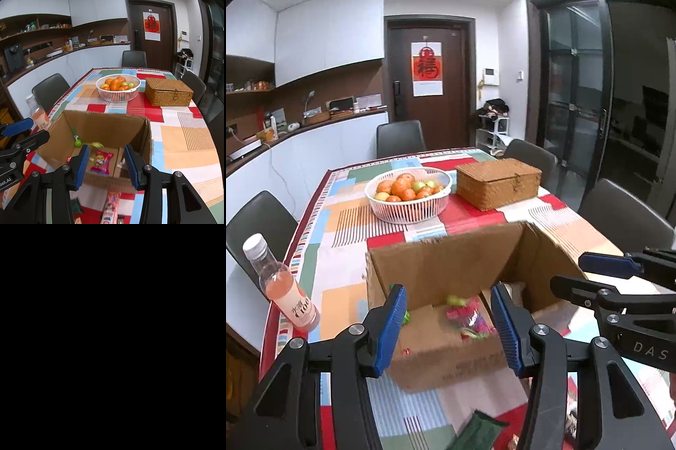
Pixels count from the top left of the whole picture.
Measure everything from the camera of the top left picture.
Estimate the distance between the camera and the red snack packet seen at (102, 162).
A: 61.9 cm
B: 132.0 cm
C: 13.6 cm
D: 29.0 cm
Answer:
D
For the log: distance between the worktop seen at (191, 137) and the green lollipop seen at (77, 141)?
A: 44.1 cm
B: 23.1 cm
Answer:
A
I want the one farther from the camera, the spot at pixel (110, 156) or the spot at pixel (44, 186).
A: the spot at pixel (110, 156)
B: the spot at pixel (44, 186)
Answer:
A
Work out how far the worktop seen at (191, 137) is from the camera's viewpoint.
A: 60.8 cm
B: 33.4 cm
Answer:
B
What's the z-distance of the spot at pixel (59, 122) from the camera?
A: 26.5 cm
B: 15.0 cm
Answer:
A
Give me the range from the camera to the green lollipop seen at (77, 141).
A: 47.2 cm
B: 33.6 cm
Answer:
B
Check whether the spot at pixel (140, 70) lies at a greater depth than the spot at pixel (161, 90).
A: Yes
B: No
Answer:
A
I want to know how far the spot at pixel (45, 52) is from the camera.
A: 132.7 cm
B: 190.7 cm
Answer:
A
